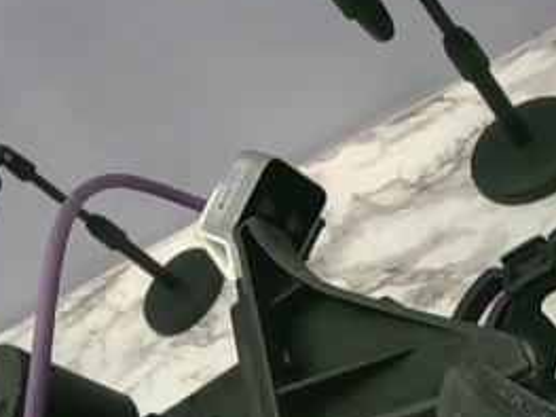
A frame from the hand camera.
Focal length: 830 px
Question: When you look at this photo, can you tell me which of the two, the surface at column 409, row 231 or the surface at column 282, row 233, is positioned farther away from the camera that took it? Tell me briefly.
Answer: Looks like the surface at column 409, row 231.

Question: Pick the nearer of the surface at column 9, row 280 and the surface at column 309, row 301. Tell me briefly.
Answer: Should be the surface at column 309, row 301.

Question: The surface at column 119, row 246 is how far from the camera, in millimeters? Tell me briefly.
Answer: Maybe 867 millimetres.

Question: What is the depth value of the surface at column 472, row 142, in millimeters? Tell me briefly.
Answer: The depth is 799 millimetres.

